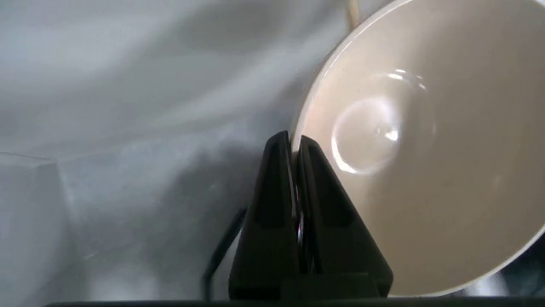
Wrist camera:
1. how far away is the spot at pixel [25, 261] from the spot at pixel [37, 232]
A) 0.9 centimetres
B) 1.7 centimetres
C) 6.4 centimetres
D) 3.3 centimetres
C
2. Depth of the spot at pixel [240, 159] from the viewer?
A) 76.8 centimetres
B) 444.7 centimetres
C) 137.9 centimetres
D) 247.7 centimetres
A
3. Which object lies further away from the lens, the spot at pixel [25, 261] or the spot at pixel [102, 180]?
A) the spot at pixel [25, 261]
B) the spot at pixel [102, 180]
B
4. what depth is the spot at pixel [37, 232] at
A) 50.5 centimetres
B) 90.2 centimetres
A
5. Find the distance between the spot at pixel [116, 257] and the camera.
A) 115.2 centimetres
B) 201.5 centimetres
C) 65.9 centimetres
C
